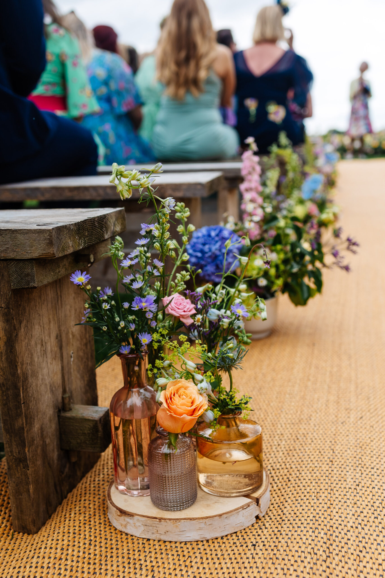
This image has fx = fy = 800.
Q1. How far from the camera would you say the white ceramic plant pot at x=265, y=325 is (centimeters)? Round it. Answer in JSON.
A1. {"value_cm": 207}

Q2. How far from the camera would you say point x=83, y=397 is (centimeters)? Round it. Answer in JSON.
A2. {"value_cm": 148}

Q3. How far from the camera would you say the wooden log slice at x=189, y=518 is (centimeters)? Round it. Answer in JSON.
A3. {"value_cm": 128}

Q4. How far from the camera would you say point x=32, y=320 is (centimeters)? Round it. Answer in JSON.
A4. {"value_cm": 132}

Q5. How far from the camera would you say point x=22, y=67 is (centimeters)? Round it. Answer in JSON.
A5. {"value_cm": 176}

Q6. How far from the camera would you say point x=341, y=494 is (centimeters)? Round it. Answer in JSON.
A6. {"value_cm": 139}

